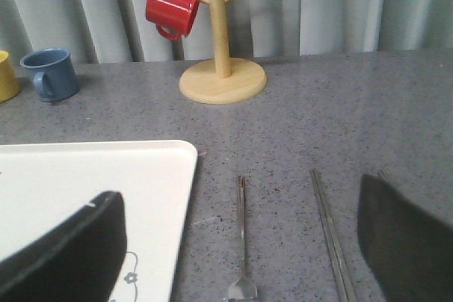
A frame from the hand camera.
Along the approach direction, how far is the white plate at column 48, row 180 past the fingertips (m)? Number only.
0.285

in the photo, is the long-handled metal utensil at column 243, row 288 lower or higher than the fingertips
lower

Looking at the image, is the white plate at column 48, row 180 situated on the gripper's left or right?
left

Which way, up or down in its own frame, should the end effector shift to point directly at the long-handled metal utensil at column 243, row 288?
down

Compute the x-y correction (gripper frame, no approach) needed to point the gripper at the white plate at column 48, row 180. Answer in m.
0.228 left, 0.157 down

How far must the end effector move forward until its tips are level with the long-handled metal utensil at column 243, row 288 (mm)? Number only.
146

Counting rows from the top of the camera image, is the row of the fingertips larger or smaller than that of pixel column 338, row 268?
smaller

